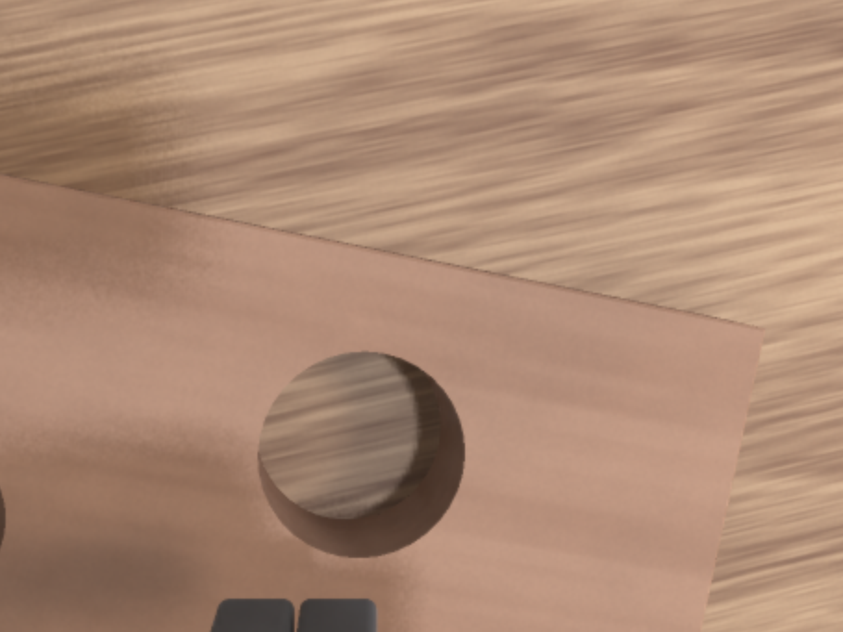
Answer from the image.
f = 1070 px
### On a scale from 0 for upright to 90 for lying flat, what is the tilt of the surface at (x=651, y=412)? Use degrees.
90

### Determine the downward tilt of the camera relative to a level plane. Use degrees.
79

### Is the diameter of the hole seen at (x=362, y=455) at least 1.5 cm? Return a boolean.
true

